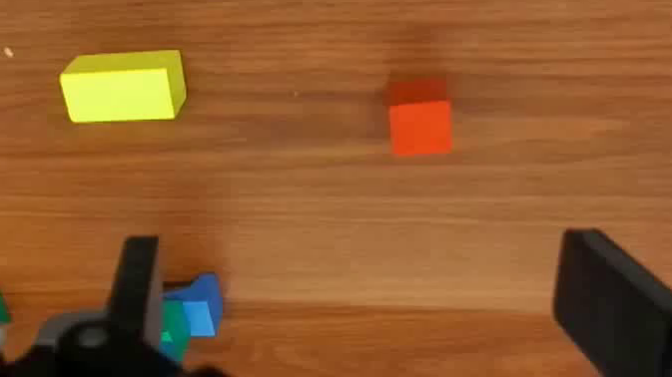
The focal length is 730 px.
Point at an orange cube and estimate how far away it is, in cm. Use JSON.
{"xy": [418, 99], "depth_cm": 37.9}
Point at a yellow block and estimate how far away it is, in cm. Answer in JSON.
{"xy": [121, 86], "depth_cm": 38.6}
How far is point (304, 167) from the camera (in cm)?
42.7
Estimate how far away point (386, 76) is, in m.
0.388
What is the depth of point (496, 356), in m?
0.473
